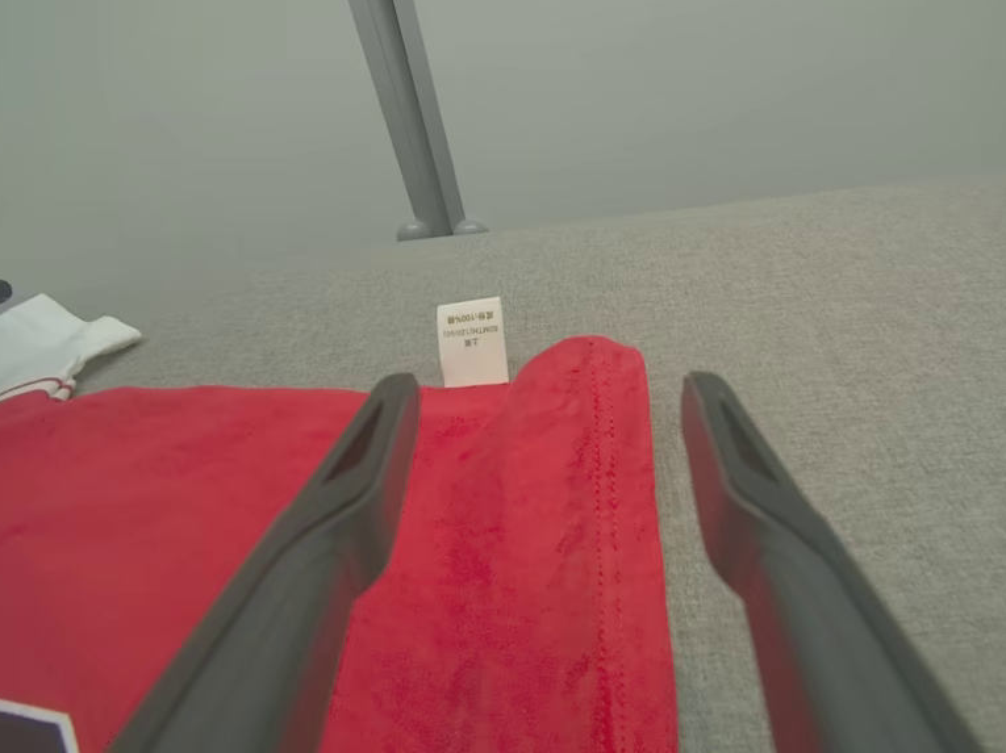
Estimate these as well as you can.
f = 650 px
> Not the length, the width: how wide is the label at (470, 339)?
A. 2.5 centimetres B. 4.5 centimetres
A.
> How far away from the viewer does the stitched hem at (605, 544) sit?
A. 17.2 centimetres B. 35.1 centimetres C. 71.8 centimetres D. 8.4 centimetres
A.
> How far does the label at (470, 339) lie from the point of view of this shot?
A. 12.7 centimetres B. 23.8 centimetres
B.
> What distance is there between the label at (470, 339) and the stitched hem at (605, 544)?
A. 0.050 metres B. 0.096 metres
B.
